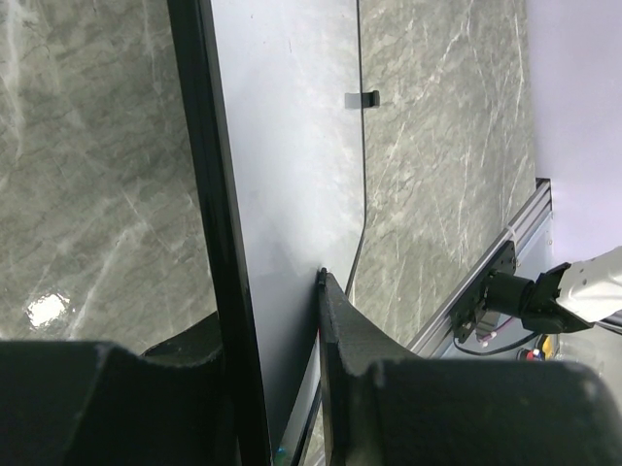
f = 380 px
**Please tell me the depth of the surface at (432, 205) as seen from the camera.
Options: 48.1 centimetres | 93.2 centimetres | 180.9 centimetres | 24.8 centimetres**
48.1 centimetres

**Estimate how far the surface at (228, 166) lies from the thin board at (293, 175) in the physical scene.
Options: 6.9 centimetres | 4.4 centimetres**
4.4 centimetres

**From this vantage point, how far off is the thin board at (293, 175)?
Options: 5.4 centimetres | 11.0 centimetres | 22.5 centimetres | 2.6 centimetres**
11.0 centimetres

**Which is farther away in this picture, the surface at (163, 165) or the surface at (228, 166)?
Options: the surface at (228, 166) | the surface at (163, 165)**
the surface at (163, 165)

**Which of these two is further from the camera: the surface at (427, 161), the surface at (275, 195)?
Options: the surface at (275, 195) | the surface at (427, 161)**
the surface at (427, 161)

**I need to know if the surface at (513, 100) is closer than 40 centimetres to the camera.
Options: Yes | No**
No

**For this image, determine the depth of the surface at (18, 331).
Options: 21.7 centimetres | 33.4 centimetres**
21.7 centimetres

